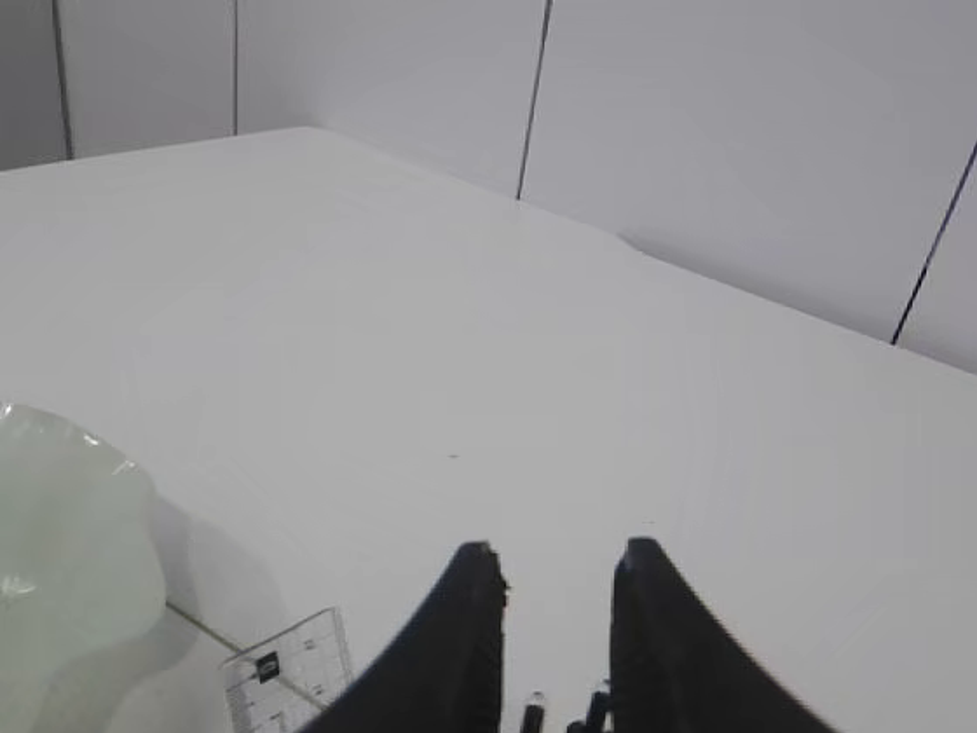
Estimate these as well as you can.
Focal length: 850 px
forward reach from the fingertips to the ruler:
0.04 m
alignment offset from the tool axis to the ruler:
Left: 0.06 m; down: 0.06 m
